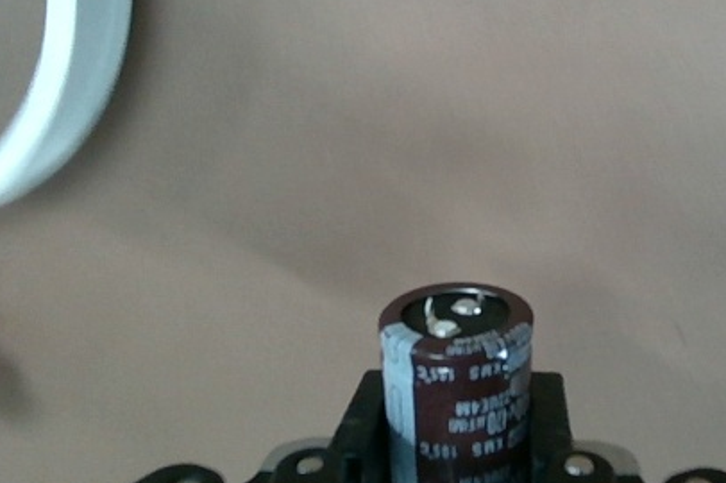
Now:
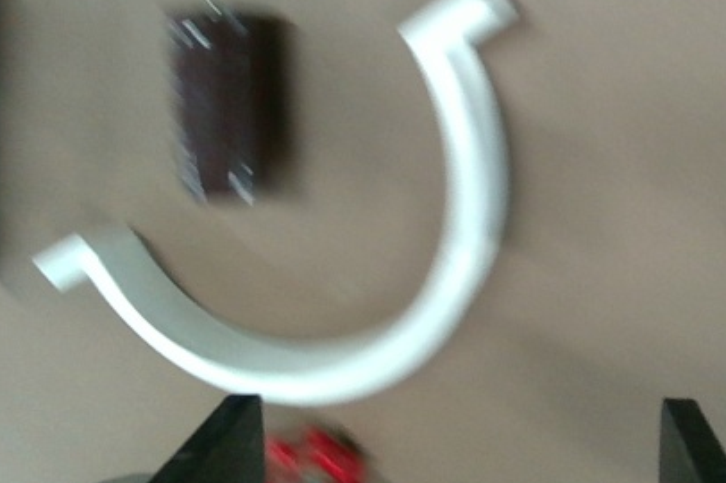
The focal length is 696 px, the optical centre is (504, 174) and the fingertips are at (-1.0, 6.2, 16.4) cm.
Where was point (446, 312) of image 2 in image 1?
[44, 133]
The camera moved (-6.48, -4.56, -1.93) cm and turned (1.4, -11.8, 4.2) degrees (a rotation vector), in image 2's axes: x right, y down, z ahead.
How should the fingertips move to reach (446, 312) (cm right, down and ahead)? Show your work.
Same point in image 1: (44, 133)
Lens distortion: small
With the camera's turn undone = (44, 133) rotated by (-1.4, 11.8, -4.2) degrees = (227, 179)
Parallax in x = 227 − 446 = -219 px
Pixels from centre = 227 − 504 = -277 px
Depth = (focal length × move right − pixels from centre × move ahead) / parallax = (696 × (-6.48) − (-277) × (-1.93)) / (-219) = (-4510.08 − 534.61) / (-219) = -5044.69 / (-219) = 23.0 cm
Right of the camera = (x − centre x) × depth / focal length = (446 − 504) × 23.0 / 696 = -1.9 cm
Down from the camera = (y − centre y) × depth / focal length = (312 − 174) × 23.0 / 696 = 4.6 cm
From the fingertips = (right, down, depth) − fingertips = (-1.9, 4.6, 23.0) − (-1.0, 6.2, 16.4) = (-0.9, -1.6, 6.6) cm
If I closed now, would that point be between the fingertips? no
